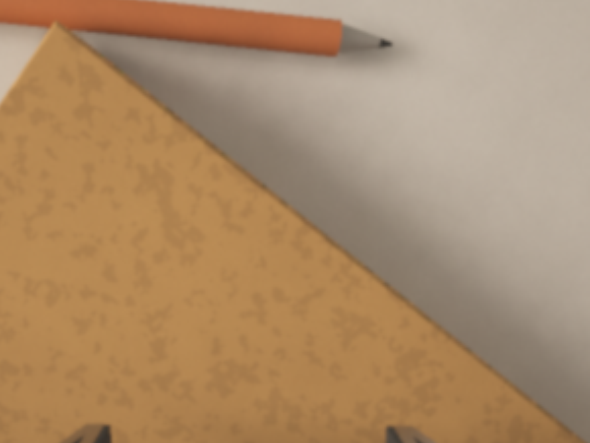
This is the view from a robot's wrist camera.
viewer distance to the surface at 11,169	0.130 m
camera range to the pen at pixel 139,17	0.149 m
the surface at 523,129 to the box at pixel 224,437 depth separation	0.030 m
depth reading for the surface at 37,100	0.129 m
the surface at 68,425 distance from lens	0.139 m
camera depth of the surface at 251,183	0.137 m
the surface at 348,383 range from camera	0.146 m
